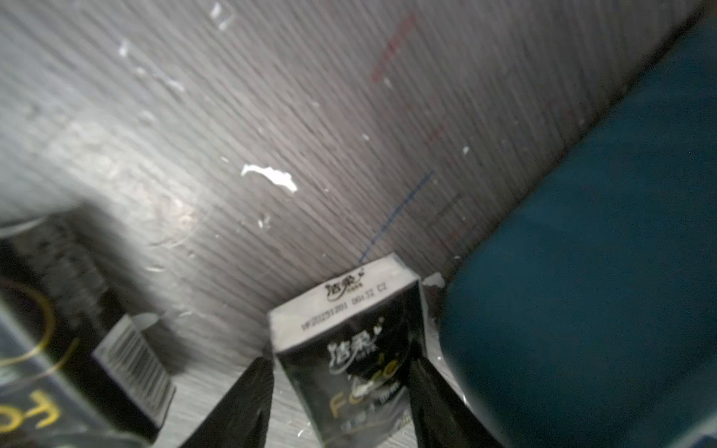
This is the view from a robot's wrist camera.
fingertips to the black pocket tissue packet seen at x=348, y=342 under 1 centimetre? no
